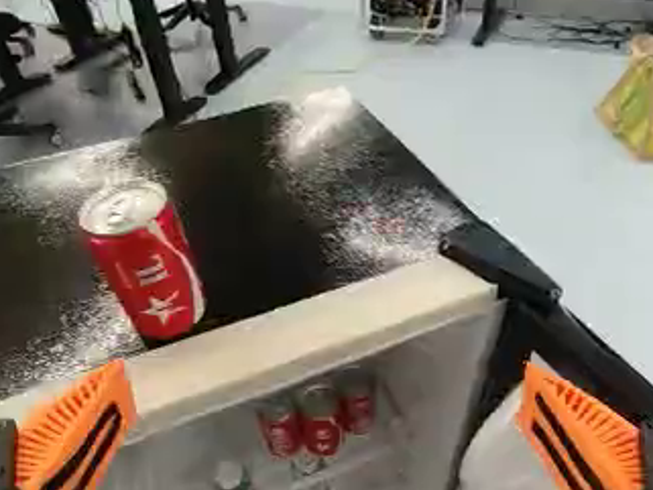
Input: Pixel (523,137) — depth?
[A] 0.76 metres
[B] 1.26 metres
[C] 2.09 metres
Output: C
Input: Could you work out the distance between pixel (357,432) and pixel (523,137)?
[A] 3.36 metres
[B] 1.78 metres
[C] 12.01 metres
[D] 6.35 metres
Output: B
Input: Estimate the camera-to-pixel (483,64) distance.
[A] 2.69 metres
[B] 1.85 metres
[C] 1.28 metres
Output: A
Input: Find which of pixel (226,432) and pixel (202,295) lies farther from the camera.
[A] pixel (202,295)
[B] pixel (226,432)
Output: B
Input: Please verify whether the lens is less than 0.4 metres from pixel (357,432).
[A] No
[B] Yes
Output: A
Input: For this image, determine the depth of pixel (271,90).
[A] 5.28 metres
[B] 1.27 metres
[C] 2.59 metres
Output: C
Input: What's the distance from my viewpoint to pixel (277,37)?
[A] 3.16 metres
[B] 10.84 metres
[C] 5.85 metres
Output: A
